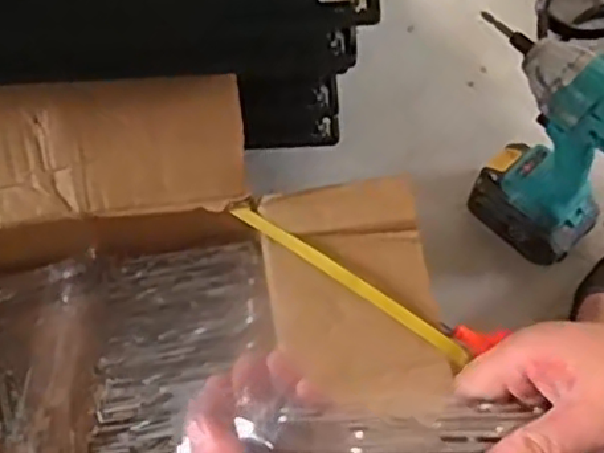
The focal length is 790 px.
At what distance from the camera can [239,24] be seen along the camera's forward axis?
64.9 cm

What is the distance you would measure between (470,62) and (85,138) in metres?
0.53

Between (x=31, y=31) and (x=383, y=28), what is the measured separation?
1.627 ft

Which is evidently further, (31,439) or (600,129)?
(31,439)

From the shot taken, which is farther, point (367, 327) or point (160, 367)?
point (160, 367)

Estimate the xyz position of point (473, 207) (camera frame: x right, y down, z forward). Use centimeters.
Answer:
(19.5, -2.2, 91.8)

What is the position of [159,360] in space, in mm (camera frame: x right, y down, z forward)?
(-148, 139, 811)

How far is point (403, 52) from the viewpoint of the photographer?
3.301ft

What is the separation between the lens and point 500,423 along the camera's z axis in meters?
0.37

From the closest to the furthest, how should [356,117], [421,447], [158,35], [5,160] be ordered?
[421,447], [158,35], [5,160], [356,117]

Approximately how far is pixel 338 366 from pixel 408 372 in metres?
0.06

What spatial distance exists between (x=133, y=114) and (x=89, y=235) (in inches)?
6.29

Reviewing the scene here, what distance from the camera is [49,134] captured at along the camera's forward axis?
2.407ft

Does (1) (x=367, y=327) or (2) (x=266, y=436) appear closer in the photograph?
(2) (x=266, y=436)

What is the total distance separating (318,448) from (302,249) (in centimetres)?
36.9

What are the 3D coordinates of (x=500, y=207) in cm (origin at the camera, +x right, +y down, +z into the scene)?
(21.5, -2.1, 87.8)

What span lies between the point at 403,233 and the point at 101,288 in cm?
32.7

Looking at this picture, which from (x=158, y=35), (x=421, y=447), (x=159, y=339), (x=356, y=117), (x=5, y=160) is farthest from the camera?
(x=356, y=117)

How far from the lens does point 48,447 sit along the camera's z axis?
0.77 meters

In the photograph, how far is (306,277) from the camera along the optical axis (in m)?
0.71

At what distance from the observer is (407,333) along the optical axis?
0.69m

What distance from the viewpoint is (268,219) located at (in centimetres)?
74.1

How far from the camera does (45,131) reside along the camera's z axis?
2.404 ft
